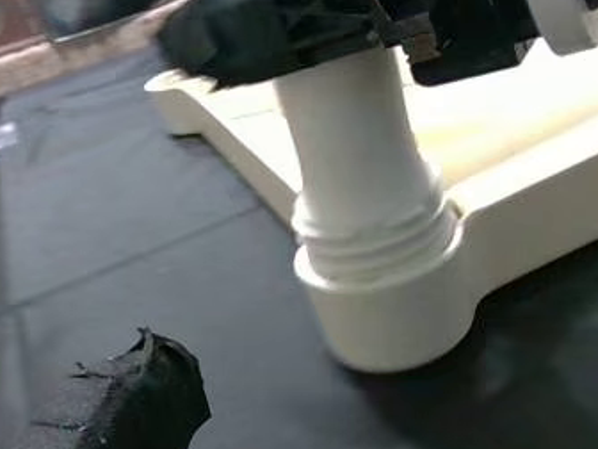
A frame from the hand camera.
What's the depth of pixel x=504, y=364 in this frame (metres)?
Approximately 0.214 metres.

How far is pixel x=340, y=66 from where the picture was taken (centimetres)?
Approximately 18.3 centimetres.

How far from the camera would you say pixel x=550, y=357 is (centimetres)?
Approximately 21.1 centimetres.

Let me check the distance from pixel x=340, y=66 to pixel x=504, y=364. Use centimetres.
Approximately 10.0 centimetres.

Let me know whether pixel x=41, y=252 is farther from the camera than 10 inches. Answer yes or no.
Yes.

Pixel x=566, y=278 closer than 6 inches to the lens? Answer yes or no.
No.

